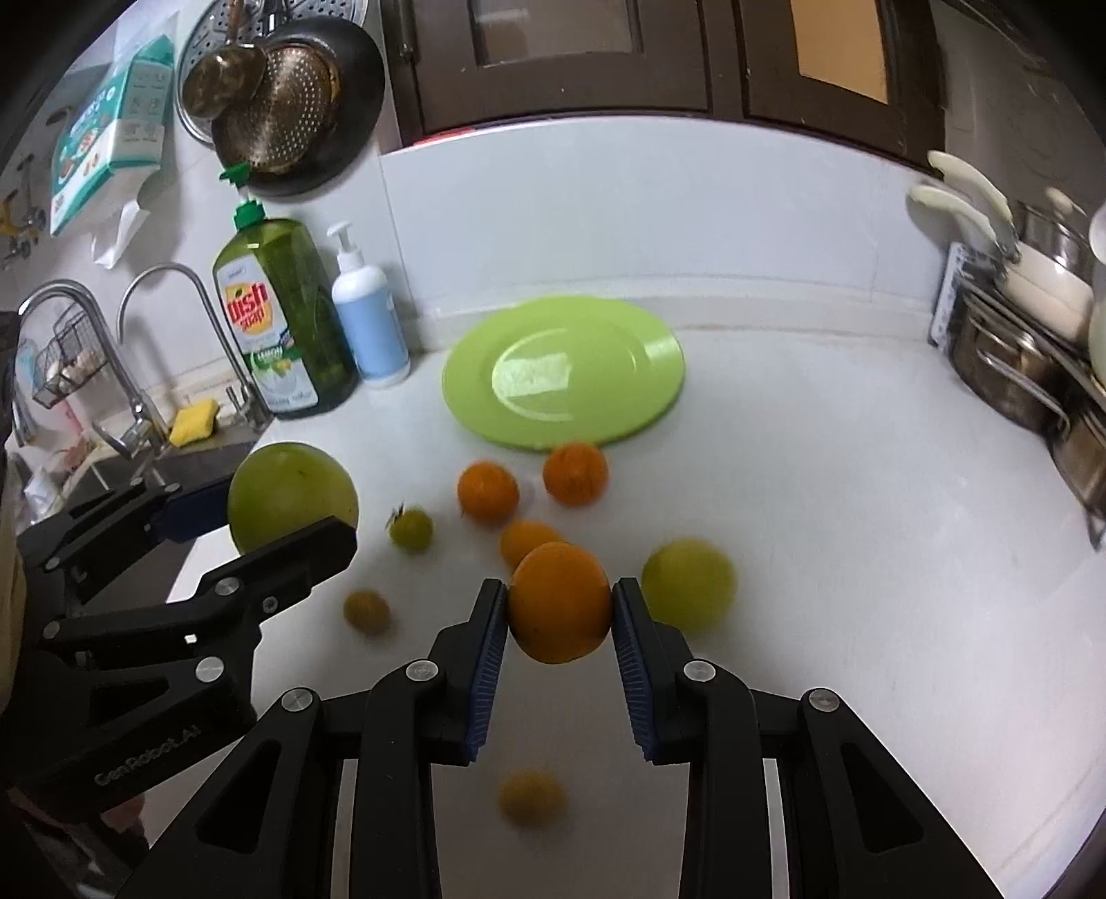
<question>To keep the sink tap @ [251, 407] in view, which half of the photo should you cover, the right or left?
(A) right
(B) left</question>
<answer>(A)</answer>
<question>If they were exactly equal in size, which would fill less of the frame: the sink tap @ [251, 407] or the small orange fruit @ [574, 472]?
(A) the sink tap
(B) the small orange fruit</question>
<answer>(A)</answer>
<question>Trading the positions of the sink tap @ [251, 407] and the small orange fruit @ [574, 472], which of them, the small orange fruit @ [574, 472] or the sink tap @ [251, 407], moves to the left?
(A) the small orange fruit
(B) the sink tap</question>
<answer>(A)</answer>
